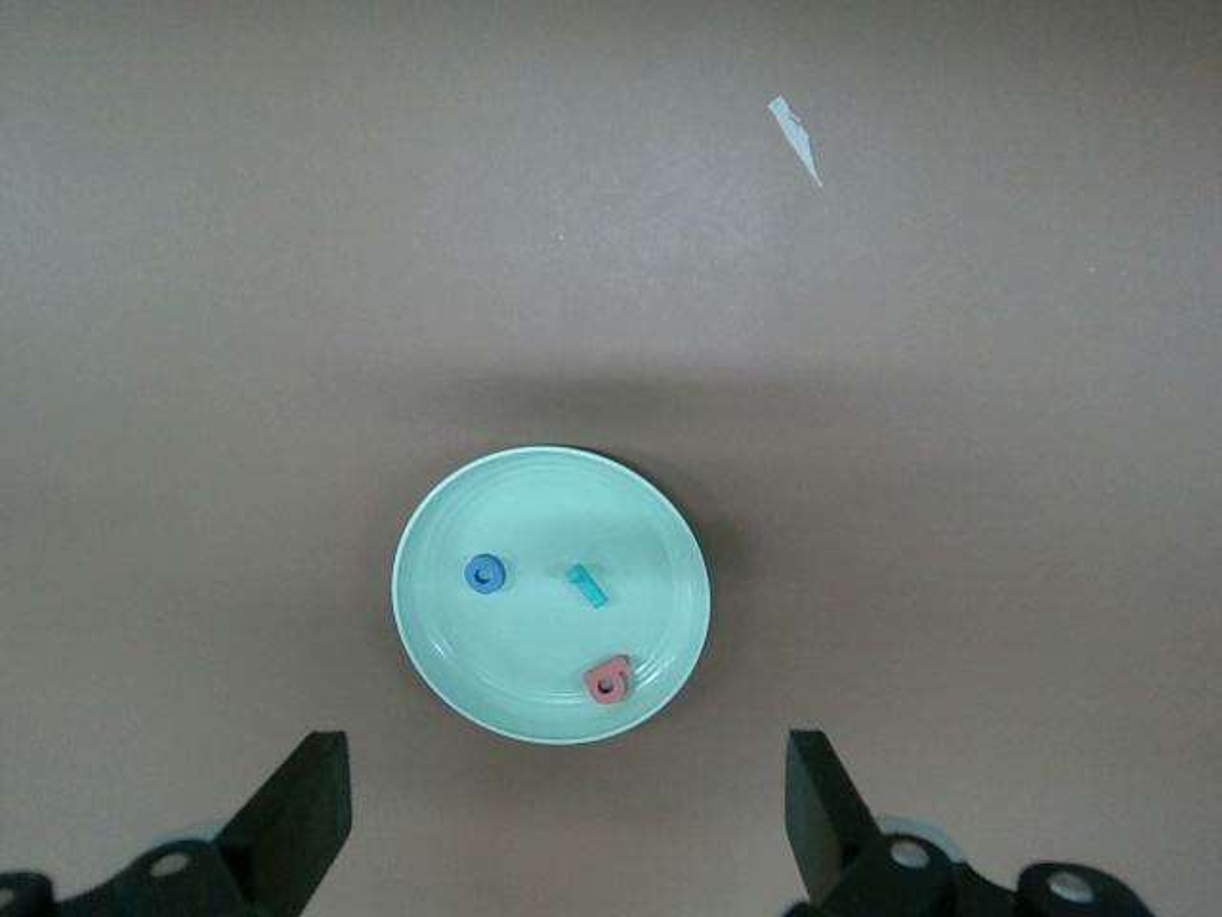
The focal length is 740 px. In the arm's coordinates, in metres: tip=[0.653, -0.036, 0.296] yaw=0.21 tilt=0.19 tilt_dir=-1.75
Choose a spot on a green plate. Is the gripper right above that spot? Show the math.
Green plate: at (506, 658)
Going straight down, the gripper lands at: (635, 439)
Offset right in the picture ≈ -0.086 m
Offset up in the picture ≈ -0.146 m
Picture right, in the arm's axes = (cos(yaw), sin(yaw)) = (cos(0.21), sin(0.21)) = (0.978, 0.208)
Picture up, in the arm's axes = (-sin(yaw), cos(yaw)) = (-0.208, 0.978)
Move = offset right · picture right + offset up · picture up = -0.086 · (0.978, 0.208) + (-0.146) · (-0.208, 0.978) = (-0.054, -0.161) m
Target = tip + move = (0.653, -0.036) + (-0.054, -0.161) = (0.599, -0.197) m
Distance to move = √((-0.054)² + (-0.161)²) = 0.170 m
Lined up (within 0.02 m)? 0.170 ≥ 0.02, so no
